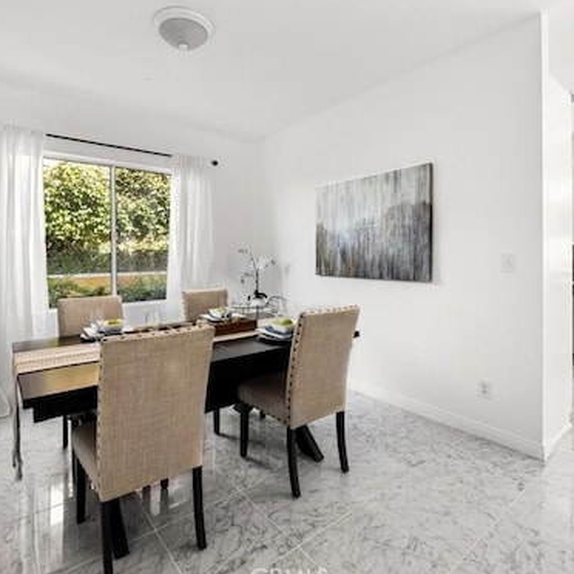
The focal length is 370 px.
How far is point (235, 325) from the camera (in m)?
2.373
